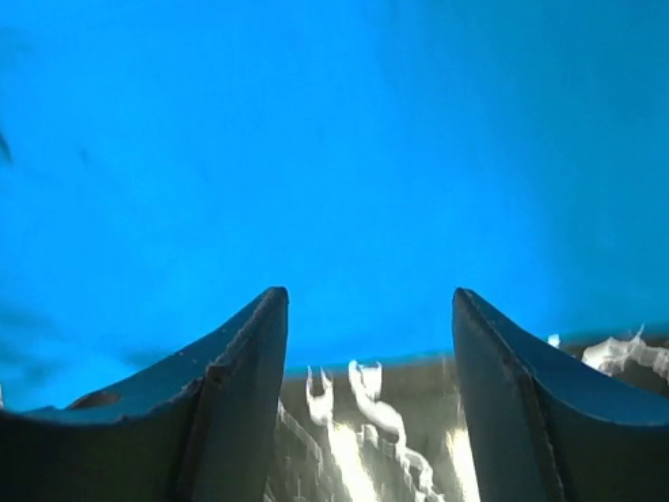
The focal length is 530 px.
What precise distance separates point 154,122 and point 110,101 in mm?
32

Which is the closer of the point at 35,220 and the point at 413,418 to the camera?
the point at 413,418

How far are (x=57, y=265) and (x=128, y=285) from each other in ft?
0.21

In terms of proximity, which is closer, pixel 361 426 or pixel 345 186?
pixel 345 186

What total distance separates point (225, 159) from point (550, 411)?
0.27 meters

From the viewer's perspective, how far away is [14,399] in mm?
511

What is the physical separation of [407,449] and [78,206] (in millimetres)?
274

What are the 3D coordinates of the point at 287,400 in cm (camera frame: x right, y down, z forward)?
(-3.2, 10.3, 37.5)

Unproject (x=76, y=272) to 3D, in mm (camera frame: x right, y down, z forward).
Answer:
(-187, 15, 401)

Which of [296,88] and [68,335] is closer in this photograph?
[296,88]

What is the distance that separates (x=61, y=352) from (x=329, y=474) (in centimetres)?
24.0

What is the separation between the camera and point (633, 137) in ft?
0.72

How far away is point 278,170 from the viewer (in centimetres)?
29.7

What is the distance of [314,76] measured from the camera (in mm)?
266

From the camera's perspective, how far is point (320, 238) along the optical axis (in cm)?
30.5

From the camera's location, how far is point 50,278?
41.6 centimetres

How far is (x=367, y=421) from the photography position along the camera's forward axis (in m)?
0.35

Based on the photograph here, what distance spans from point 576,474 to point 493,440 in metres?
0.04

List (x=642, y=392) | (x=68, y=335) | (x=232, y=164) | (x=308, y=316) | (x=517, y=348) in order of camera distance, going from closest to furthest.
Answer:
(x=642, y=392) < (x=517, y=348) < (x=232, y=164) < (x=308, y=316) < (x=68, y=335)

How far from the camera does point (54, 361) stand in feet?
1.51

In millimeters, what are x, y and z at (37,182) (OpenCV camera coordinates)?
(-204, -47, 378)

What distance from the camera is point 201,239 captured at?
1.118ft

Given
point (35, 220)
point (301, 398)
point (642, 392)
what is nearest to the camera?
point (642, 392)
